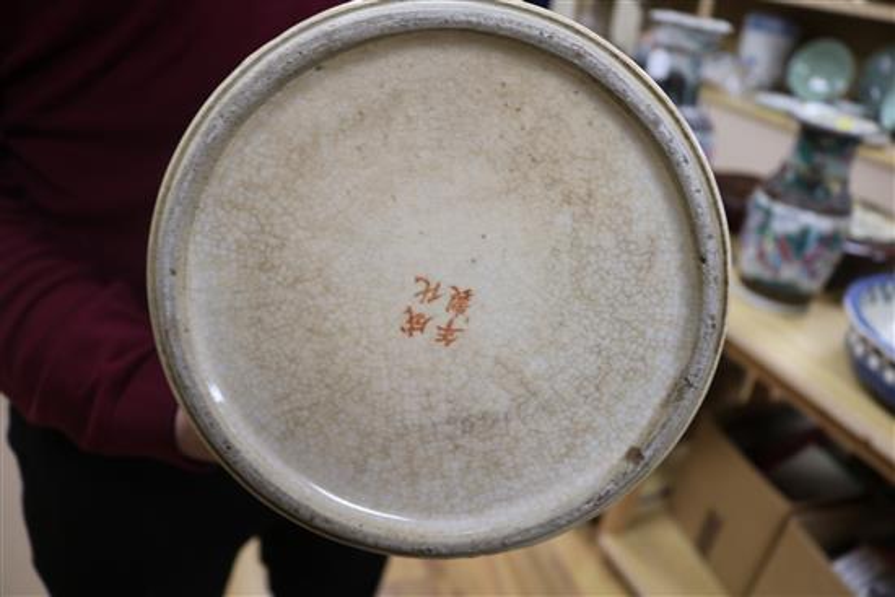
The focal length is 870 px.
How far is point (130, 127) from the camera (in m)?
0.933
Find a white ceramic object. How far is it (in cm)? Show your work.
Position in the image: (765, 47)
Edges: (757, 88), (772, 15)
Apparent span = √((772 − 757)² + (88 − 15)²) = 75 px
Actual span ≈ 22.6 cm
Depth = focal length × actual span ÷ apparent span = 870 × 22.6 ÷ 75 = 262.2 cm
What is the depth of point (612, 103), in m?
0.802
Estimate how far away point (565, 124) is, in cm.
80.8
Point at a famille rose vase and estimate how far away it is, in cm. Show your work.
Position in the image: (803, 210)
Edges: (772, 303), (838, 111)
Apparent span = √((838 − 772)² + (303 − 111)²) = 203 px
Actual span ≈ 33.7 cm
Depth = focal length × actual span ÷ apparent span = 870 × 33.7 ÷ 203 = 144.4 cm
